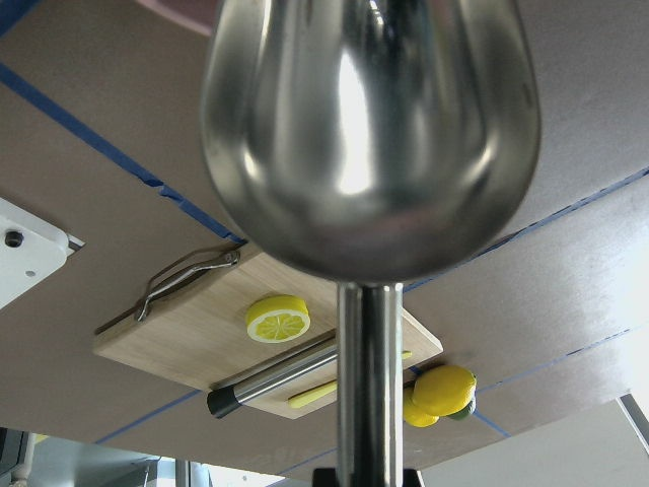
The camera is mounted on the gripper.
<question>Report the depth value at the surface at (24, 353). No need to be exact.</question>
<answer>roughly 44 centimetres</answer>
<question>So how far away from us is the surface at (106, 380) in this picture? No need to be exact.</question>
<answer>roughly 51 centimetres</answer>
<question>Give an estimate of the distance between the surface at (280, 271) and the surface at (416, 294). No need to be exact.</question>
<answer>roughly 18 centimetres</answer>
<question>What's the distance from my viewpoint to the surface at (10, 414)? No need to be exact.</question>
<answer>roughly 52 centimetres</answer>
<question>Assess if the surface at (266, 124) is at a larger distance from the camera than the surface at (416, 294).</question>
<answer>no</answer>
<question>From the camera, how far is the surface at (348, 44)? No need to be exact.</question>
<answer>roughly 7 centimetres</answer>
